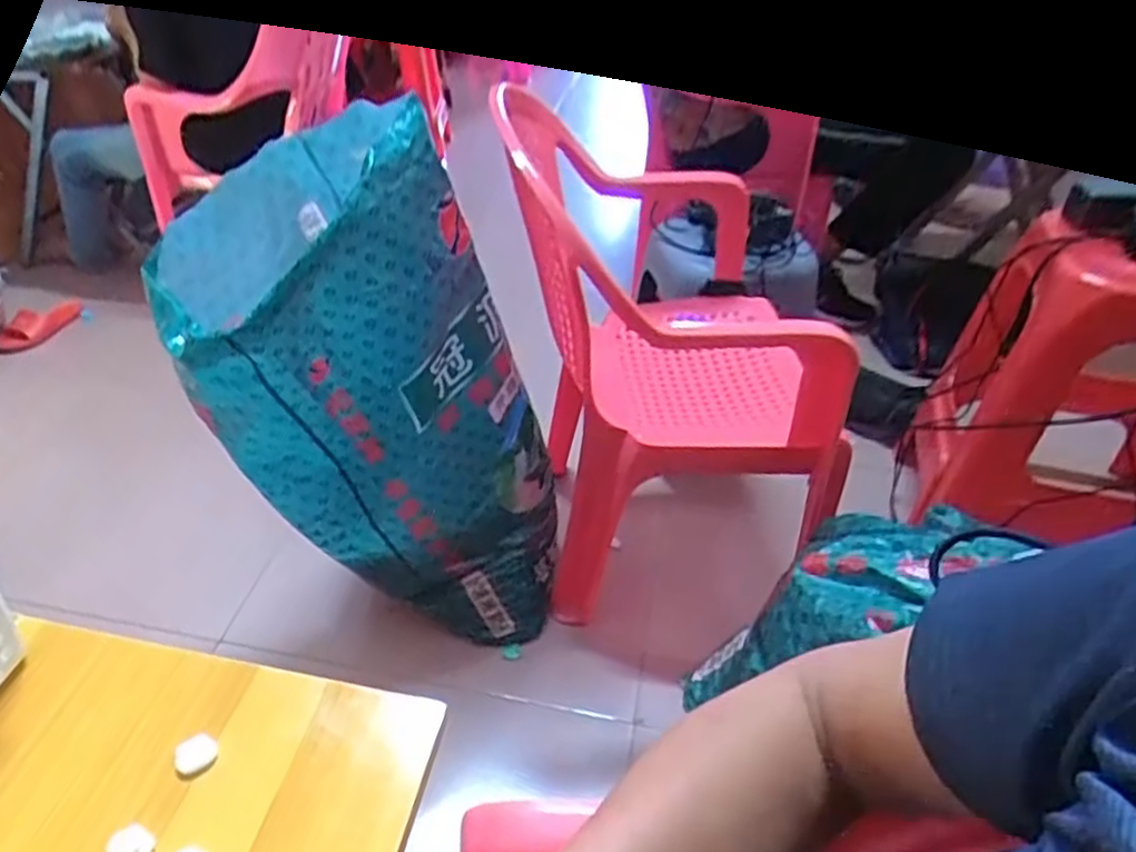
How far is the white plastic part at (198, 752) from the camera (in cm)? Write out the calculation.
Edge pixels: (174, 768), (217, 741)
Physical size ≈ 2.9 cm
Apparent size = √((217 − 174)² + (768 − 741)²) = 51 px
Focal length ≈ 780 px
Depth = focal length × physical size / apparent size = 780 × 2.9 / 51 = 44.4 cm
